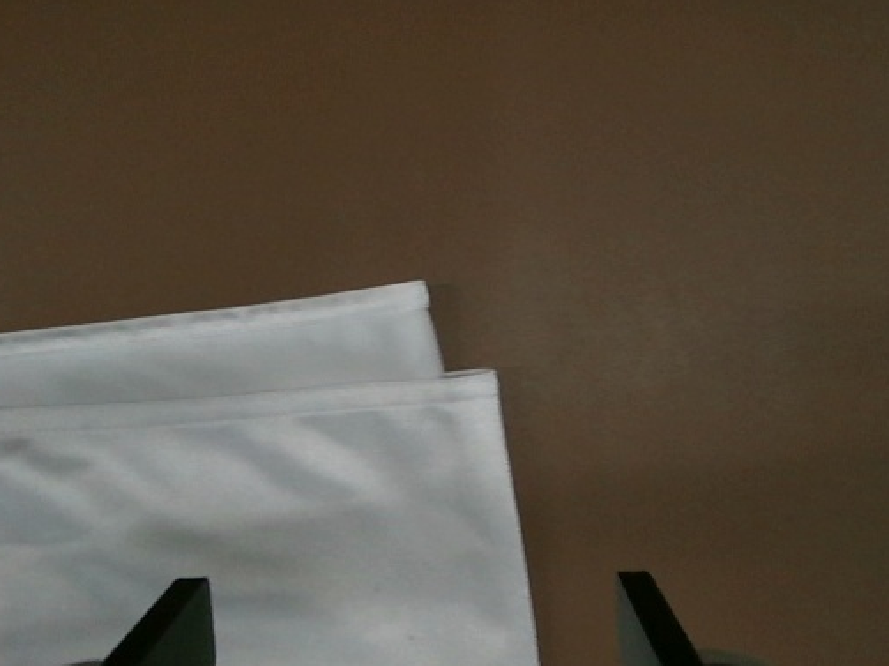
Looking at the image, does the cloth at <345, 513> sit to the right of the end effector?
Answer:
Nope
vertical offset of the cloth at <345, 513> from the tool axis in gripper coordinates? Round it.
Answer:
3cm down
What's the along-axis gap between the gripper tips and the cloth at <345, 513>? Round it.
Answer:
11cm
